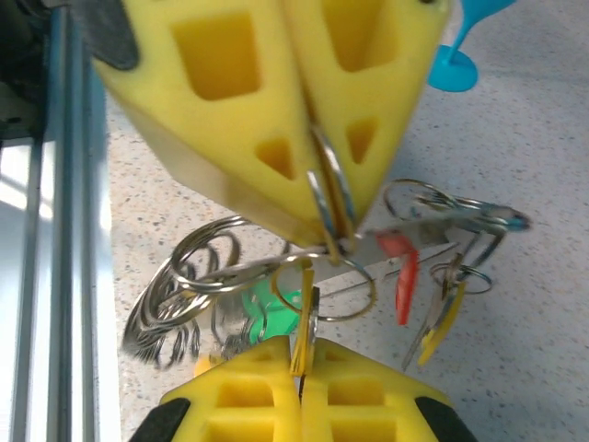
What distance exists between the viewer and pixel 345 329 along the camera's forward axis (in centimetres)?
24.6

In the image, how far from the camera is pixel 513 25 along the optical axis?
1.450 ft

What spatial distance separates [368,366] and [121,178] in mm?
267

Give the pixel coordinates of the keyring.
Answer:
(207, 267)

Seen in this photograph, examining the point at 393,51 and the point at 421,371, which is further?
the point at 421,371

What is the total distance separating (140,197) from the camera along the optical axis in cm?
27.7

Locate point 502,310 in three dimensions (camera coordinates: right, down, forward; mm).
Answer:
(152, 63, 263)

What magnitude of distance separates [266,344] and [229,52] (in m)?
0.06

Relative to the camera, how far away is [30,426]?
203 mm

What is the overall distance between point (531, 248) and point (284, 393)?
299mm

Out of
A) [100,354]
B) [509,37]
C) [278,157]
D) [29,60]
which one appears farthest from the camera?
[509,37]

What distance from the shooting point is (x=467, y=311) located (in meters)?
0.26

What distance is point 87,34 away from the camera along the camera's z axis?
0.147ft

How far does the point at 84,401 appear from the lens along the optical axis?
0.695ft

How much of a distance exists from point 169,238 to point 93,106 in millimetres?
156

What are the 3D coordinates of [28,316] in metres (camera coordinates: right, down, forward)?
(-0.173, 0.059, 0.230)

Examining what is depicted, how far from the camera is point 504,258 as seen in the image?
0.934 ft

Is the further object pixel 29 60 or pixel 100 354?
pixel 29 60
